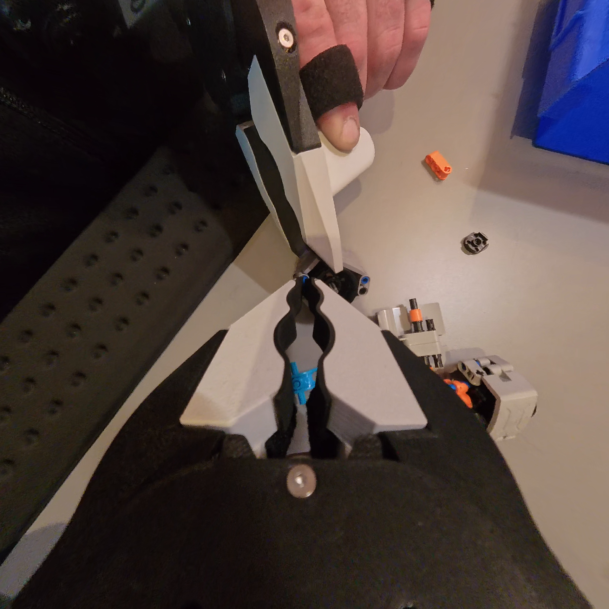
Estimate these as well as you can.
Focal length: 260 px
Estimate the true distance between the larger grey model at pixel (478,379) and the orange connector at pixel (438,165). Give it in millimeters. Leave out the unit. 160
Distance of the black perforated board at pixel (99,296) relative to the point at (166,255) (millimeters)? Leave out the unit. 53
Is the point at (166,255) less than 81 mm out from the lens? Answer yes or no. No.
